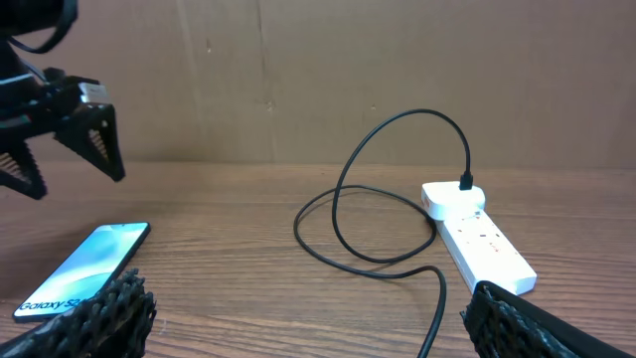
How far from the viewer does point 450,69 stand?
0.532 m

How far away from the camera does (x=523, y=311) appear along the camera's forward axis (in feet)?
0.241

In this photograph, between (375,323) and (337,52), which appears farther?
(337,52)

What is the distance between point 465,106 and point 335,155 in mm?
245

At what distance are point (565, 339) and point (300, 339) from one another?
0.260m

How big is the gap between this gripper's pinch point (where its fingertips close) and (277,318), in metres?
0.239

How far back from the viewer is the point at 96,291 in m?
0.338

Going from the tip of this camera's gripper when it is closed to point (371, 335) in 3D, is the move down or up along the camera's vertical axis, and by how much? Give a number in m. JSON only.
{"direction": "down", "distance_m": 0.106}

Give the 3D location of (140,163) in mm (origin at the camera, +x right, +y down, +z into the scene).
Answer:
(-370, -30, 680)

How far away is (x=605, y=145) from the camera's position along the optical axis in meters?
0.550

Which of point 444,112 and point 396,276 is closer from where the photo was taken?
point 396,276

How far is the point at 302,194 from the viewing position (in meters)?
0.527

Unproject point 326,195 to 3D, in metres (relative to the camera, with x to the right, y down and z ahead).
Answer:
(0.018, 0.029, 0.522)

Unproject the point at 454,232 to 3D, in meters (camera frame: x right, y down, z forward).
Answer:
(0.162, 0.063, 0.374)

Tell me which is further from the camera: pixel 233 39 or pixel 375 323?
pixel 233 39

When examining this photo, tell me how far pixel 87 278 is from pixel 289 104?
0.402m

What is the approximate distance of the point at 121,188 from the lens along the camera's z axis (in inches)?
22.69

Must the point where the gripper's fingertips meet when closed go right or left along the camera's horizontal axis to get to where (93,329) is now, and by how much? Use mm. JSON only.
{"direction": "left", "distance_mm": 48}

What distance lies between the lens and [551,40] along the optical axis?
49.3 cm

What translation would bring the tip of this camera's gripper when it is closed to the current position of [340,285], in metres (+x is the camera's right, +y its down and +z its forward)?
(0.027, 0.080, 0.249)

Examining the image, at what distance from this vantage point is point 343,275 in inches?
14.00

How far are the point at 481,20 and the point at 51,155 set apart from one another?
0.914m

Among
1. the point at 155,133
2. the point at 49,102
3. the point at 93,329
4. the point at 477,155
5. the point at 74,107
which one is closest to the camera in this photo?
the point at 93,329

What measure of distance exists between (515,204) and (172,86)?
62.1cm

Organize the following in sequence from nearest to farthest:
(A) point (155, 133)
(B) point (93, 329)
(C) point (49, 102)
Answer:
(B) point (93, 329) < (C) point (49, 102) < (A) point (155, 133)

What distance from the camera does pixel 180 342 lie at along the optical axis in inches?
11.41

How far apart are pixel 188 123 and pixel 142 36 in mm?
172
